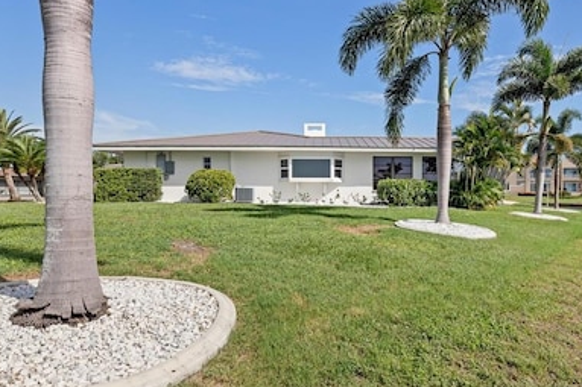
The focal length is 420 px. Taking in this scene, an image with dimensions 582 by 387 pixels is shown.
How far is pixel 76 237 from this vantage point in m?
4.65

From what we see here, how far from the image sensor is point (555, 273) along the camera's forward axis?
23.4 ft

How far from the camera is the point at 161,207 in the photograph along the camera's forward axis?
15.7 meters

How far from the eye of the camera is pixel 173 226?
10.6 meters

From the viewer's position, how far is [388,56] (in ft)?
36.2

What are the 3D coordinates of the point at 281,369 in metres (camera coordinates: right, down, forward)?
(-0.07, 1.60, 3.73)

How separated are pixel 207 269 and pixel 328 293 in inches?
89.3

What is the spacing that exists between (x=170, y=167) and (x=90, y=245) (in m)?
18.2

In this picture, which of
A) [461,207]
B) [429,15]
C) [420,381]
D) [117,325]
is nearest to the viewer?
[420,381]

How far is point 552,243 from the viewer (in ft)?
34.2

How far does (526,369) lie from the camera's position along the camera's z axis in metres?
3.67

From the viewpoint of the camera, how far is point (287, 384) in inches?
138

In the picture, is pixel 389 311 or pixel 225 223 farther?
pixel 225 223

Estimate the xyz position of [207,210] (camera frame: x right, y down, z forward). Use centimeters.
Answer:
(-288, 62, 1502)

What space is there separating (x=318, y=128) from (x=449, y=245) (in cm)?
1725

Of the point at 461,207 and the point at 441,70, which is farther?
the point at 461,207

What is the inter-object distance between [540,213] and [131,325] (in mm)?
20867

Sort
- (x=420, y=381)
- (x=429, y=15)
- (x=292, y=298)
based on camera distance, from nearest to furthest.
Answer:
(x=420, y=381)
(x=292, y=298)
(x=429, y=15)

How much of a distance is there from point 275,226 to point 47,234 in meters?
6.51

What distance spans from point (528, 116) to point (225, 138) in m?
23.6

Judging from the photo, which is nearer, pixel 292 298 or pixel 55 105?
pixel 55 105

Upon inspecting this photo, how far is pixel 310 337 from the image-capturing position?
4.34m

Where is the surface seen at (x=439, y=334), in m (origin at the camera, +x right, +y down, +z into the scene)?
(1.63, 1.54, 4.34)
